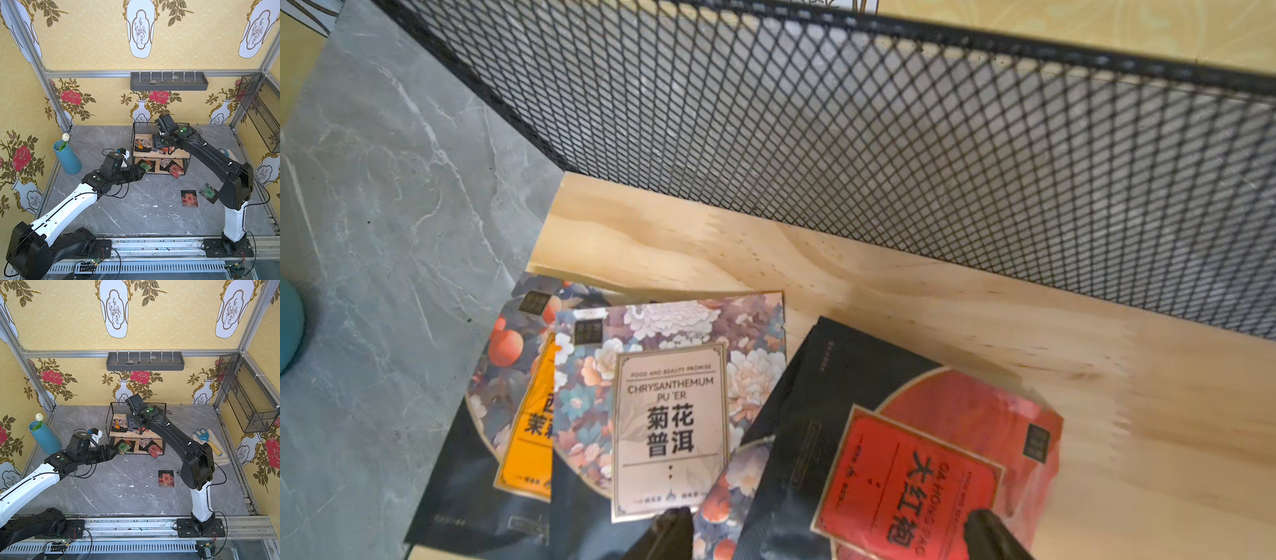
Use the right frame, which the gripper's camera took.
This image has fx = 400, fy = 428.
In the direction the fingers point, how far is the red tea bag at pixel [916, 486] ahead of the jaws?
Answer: 2.5 cm.
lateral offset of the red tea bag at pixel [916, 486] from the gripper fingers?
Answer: 2.9 cm to the right.
